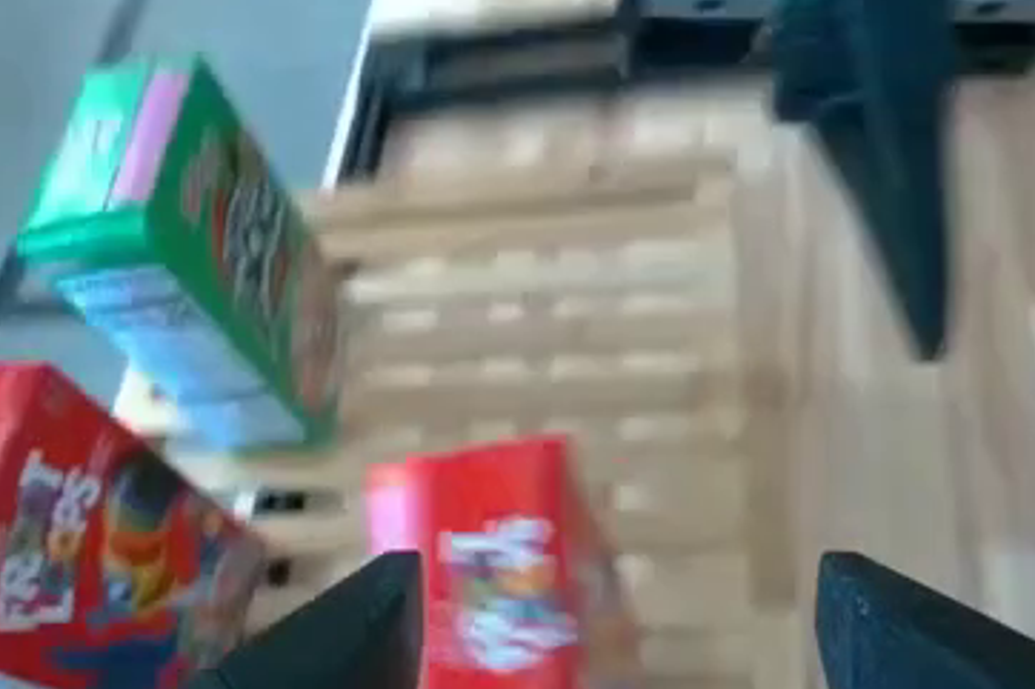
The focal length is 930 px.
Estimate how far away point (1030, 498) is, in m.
0.451
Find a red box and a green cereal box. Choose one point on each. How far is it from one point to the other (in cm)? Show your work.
Red box: pixel (32, 556), depth ~ 22.3 cm
Green cereal box: pixel (164, 238), depth ~ 25.3 cm
Gap across the image ~ 8.5 cm
Depth gap = 25.3 - 22.3 = 3.0 cm
Straight-line distance = sqrt(gap across the image**2 + depth gap**2) = sqrt(8.5**2 + 3.0**2) = 9.0 cm
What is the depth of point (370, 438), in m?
0.342
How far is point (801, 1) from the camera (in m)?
0.197
